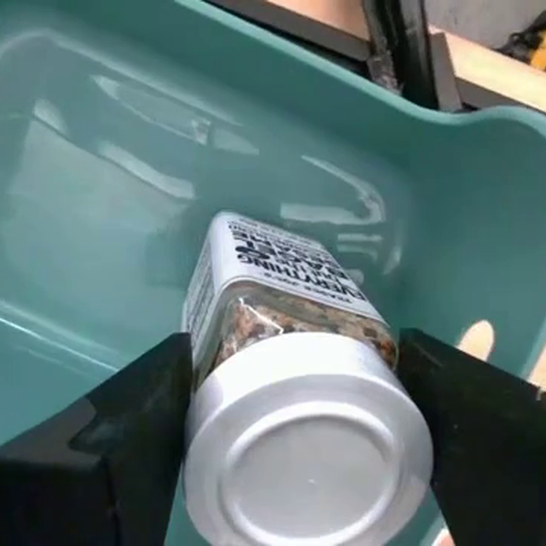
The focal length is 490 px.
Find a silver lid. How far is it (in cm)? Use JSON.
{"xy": [310, 464], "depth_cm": 8.2}
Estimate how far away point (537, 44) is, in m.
0.905
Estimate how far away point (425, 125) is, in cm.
14.2
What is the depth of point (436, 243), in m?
0.170
